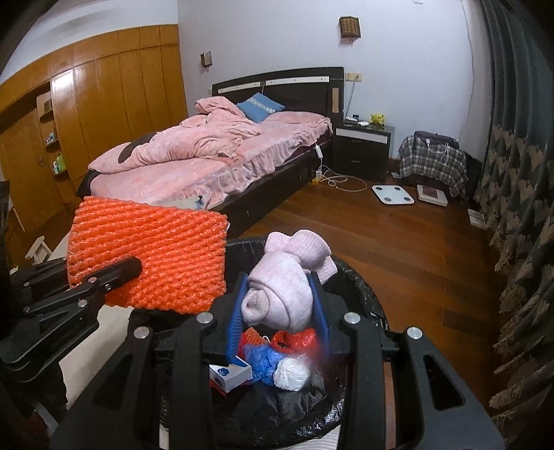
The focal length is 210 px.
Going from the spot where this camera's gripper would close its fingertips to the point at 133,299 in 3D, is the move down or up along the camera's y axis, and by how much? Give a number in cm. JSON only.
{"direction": "down", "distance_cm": 2.1}

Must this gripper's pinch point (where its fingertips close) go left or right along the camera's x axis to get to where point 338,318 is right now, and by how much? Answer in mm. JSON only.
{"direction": "right", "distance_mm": 24}

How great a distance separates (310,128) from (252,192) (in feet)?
2.781

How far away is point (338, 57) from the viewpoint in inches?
60.20

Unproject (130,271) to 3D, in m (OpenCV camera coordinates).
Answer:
(-0.113, 0.034, 0.131)

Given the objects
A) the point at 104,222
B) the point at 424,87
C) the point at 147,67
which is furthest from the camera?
the point at 147,67

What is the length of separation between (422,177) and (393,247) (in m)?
0.922

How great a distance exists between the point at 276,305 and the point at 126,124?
3.630 m

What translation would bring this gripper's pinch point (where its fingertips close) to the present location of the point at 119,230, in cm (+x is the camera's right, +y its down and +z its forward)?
(-12.9, -3.4, 0.7)

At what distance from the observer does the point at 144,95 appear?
93.43 inches

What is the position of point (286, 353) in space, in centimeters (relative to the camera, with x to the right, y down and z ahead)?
(1.3, 20.5, 30.0)

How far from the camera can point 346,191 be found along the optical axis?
5.168ft

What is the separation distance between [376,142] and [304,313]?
1.765 m

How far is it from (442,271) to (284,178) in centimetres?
114.7

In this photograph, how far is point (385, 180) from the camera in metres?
1.675

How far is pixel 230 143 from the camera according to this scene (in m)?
1.116

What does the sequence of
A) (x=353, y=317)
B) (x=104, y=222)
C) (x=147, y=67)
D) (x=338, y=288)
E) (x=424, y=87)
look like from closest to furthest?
(x=353, y=317)
(x=104, y=222)
(x=338, y=288)
(x=424, y=87)
(x=147, y=67)

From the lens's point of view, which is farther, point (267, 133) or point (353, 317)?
point (267, 133)

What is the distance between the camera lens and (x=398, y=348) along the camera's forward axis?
63 millimetres

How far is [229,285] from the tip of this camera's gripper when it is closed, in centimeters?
26.9

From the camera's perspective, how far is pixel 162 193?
2.627 feet

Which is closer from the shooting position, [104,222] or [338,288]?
[104,222]

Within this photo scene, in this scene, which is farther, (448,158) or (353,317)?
(448,158)

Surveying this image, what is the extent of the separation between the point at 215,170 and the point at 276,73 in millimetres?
1769

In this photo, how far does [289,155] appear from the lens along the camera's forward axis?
1.450m

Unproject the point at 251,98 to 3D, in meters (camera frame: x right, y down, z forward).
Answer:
(-0.305, -1.462, 2.089)

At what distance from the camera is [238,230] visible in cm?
120.2
